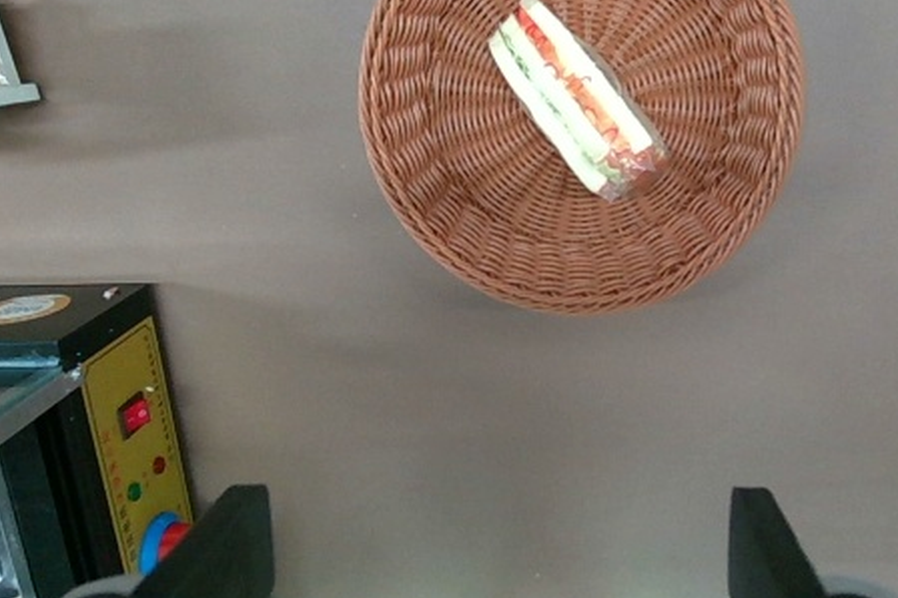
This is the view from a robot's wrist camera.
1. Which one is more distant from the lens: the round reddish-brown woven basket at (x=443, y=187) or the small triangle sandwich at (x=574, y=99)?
round reddish-brown woven basket
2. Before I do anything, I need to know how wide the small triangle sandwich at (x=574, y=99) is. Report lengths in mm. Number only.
52
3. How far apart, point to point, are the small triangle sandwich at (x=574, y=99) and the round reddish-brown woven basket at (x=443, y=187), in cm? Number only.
14.4
